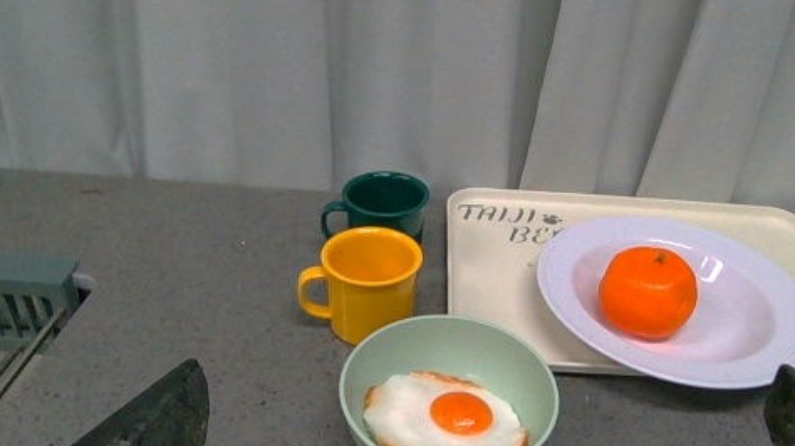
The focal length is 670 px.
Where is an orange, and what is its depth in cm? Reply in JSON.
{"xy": [646, 285], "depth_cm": 50.8}
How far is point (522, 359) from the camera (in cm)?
44.7
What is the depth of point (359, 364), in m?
0.437
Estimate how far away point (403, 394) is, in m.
0.444
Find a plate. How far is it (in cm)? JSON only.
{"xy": [753, 324], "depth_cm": 56.5}
